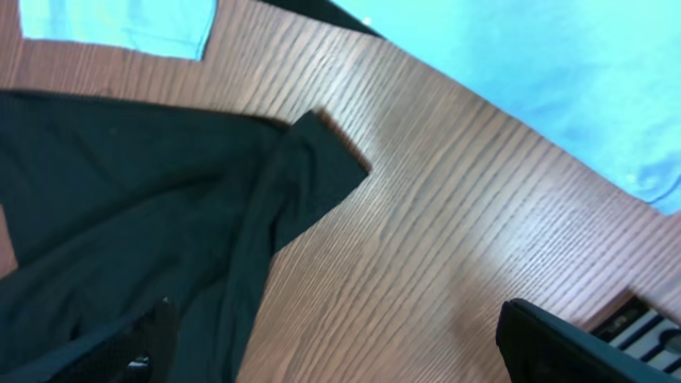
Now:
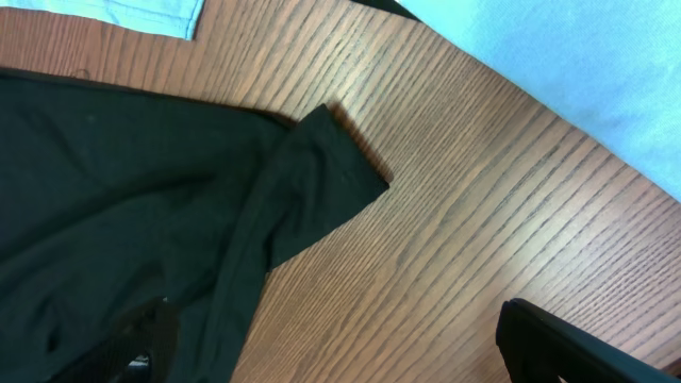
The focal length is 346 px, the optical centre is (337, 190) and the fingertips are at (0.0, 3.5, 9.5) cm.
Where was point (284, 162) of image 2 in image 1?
[281, 159]
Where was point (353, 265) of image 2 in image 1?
[344, 242]
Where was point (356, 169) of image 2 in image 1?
[341, 161]
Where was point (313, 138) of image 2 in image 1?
[304, 138]
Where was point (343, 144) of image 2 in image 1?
[329, 141]
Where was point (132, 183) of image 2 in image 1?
[150, 185]
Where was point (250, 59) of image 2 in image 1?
[250, 74]
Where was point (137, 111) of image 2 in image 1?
[155, 122]
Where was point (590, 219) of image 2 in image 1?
[530, 190]
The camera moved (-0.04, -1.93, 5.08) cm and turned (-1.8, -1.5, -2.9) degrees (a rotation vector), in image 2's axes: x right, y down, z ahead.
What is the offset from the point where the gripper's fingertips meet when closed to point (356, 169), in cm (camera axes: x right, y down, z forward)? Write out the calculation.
Same point in image 1: (341, 161)
Lens distortion: small
Without the rotation = (341, 161) rotated by (1.8, 1.5, 2.9) degrees = (352, 150)
Parallax in y = 150 - 169 = -19 px
Pixels from centre = 150 - 190 = -40 px
Depth = (focal length * move down - pixels from centre * move ahead) / parallax = (346 * (-1.93) - (-40) * 5.08) / (-19) = (-667.78 - (-203.2)) / (-19) = -464.58 / (-19) = 24.5 cm
Right of the camera = (x - centre x) * depth / focal length = (356 - 337) * 24.5 / 346 = 1.3 cm
Down from the camera = (y - centre y) * depth / focal length = (169 - 190) * 24.5 / 346 = -1.5 cm
From the fingertips = (right, down, depth) - fingertips = (1.3, -1.5, 24.5) - (0.0, 3.5, 9.5) = (1.3, -5.0, 15.0) cm
If I closed now, would that point be between the fingertips? no
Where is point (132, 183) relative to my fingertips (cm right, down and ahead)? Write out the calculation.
Same point in image 1: (150, 185)
Lens distortion: small
Without the rotation = (150, 185) rotated by (1.8, 1.5, 2.9) degrees = (162, 165)
Parallax in x = 162 - 132 = 30 px
Pixels from centre = 162 - 337 = -175 px
Depth = (focal length * move right - pixels from centre * move ahead) / parallax = (346 * (-0.04) - (-175) * 5.08) / 30 = (-13.84 - (-889)) / 30 = 875.16 / 30 = 29.2 cm
Right of the camera = (x - centre x) * depth / focal length = (132 - 337) * 29.2 / 346 = -17.3 cm
Down from the camera = (y - centre y) * depth / focal length = (183 - 190) * 29.2 / 346 = -0.6 cm
From the fingertips = (right, down, depth) - fingertips = (-17.3, -0.6, 29.2) - (0.0, 3.5, 9.5) = (-17.3, -4.1, 19.7) cm
If I closed now, would that point be between the fingertips? no
